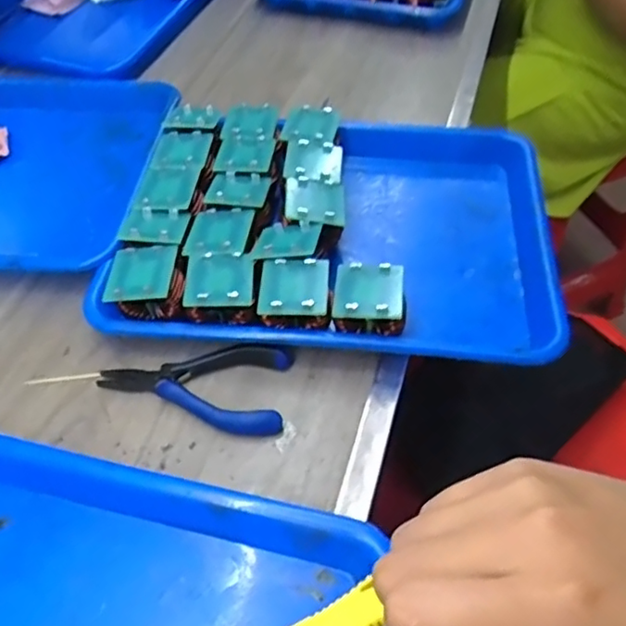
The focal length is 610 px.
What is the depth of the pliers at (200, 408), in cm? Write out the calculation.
Edges: (97, 384), (293, 357)
Real size across the line of sight ≈ 13.1 cm
Size in pixels = √((293 − 97)² + (384 − 357)²) = 198 px
Depth = focal length × real size ÷ size in pixels = 610 × 13.1 ÷ 198 = 40.4 cm
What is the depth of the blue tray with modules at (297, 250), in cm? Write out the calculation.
Edges: (84, 296), (570, 331)
Real size across the line of sight ≈ 38.6 cm
Size in pixels = √((570 − 84)² + (331 − 296)²) = 487 px
Depth = focal length × real size ÷ size in pixels = 610 × 38.6 ÷ 487 = 48.3 cm
